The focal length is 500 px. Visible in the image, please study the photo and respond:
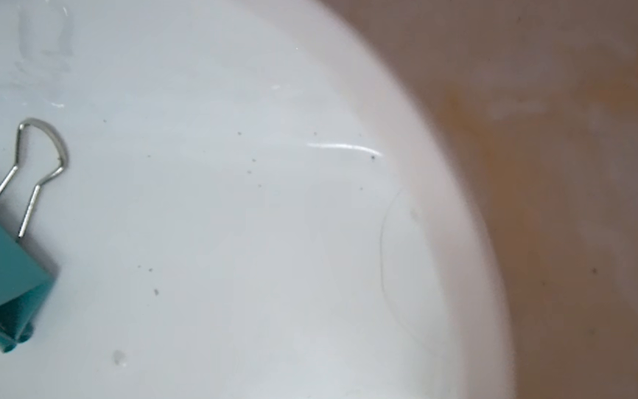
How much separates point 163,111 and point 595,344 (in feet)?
0.404

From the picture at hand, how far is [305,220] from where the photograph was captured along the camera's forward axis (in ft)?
0.431

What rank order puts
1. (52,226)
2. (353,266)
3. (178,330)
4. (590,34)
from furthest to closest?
(52,226) → (178,330) → (353,266) → (590,34)

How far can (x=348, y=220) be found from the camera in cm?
12.6

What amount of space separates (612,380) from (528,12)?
8.2cm

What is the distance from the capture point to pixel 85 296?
167 millimetres

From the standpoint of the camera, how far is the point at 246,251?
0.459ft

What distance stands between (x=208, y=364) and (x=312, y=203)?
5.6 centimetres

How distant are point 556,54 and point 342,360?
0.286ft

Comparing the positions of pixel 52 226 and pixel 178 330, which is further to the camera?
pixel 52 226

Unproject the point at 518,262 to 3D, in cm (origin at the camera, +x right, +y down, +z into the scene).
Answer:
(4.8, 1.4, 11.2)

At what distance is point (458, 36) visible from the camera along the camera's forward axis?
0.119m

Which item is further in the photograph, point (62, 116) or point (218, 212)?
point (62, 116)

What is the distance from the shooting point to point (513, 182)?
11.3 cm

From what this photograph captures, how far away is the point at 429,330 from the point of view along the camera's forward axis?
0.119m

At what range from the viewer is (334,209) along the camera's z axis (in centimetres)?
12.8

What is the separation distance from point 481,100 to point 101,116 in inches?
4.16

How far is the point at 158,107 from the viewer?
14.5cm

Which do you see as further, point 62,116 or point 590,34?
point 62,116

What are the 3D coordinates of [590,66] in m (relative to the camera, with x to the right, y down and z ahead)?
(0.061, -0.028, 0.105)

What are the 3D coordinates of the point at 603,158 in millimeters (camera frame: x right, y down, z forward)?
(64, -9, 104)

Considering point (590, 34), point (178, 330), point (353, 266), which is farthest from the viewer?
point (178, 330)

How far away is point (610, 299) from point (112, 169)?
0.458ft
